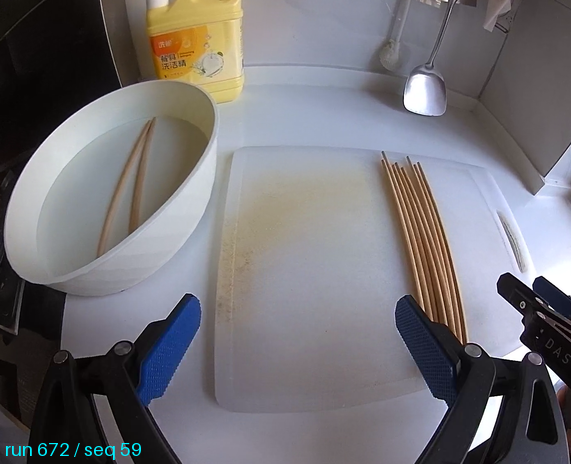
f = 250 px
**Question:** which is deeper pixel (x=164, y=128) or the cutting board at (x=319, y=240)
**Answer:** Pixel (x=164, y=128).

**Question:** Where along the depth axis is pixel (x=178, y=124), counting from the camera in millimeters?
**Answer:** 294 millimeters.

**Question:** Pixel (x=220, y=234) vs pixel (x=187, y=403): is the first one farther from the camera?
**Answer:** Yes.

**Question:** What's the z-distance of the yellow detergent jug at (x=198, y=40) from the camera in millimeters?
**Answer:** 256 millimeters.

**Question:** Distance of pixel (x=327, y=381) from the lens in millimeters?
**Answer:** 165 millimeters.

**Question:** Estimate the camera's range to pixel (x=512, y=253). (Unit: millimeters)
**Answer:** 227 millimeters.

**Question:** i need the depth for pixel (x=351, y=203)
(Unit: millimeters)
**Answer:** 251 millimeters.

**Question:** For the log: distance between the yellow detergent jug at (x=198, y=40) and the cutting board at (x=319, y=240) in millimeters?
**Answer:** 310 millimeters.

